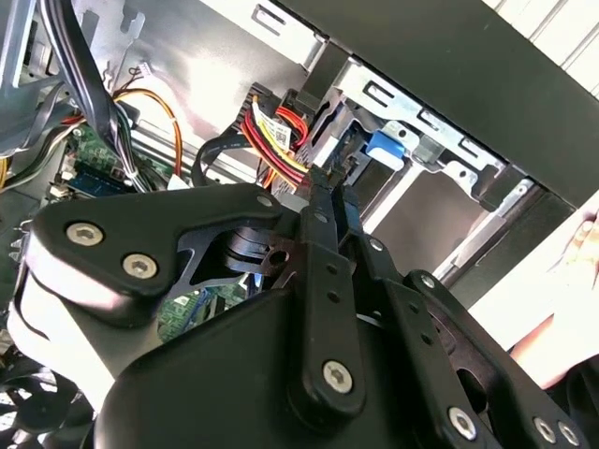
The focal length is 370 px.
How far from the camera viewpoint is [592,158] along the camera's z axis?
14.9 cm

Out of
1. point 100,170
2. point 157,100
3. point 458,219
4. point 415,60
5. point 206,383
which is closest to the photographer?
point 206,383

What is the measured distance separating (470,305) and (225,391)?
0.161m

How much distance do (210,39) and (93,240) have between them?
0.251 metres

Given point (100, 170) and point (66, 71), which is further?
point (100, 170)

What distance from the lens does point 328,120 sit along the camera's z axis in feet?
0.658

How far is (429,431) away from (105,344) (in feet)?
0.191

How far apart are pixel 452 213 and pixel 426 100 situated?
0.107 meters

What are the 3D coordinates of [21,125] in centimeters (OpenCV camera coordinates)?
(-16.1, -5.6, 21.4)

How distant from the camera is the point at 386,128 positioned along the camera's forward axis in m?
0.155

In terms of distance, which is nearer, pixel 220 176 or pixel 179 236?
pixel 179 236

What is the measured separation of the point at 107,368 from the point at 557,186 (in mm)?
174

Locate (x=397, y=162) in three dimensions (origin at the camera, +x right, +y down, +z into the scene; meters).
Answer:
(0.042, -0.026, 0.158)

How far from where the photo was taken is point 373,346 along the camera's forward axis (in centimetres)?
8.5

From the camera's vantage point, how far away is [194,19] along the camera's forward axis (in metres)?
0.270

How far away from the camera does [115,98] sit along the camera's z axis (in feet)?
0.893

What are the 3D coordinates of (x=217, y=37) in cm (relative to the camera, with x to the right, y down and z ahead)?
(-6.0, -13.9, 27.7)

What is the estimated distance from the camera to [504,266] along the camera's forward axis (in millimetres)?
174

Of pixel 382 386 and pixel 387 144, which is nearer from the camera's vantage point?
pixel 382 386

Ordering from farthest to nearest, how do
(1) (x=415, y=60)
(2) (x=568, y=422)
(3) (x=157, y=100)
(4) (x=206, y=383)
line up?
(3) (x=157, y=100)
(1) (x=415, y=60)
(2) (x=568, y=422)
(4) (x=206, y=383)

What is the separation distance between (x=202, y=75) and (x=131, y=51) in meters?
0.055

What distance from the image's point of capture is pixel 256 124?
6.68 inches

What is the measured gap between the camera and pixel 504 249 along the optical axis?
169 mm
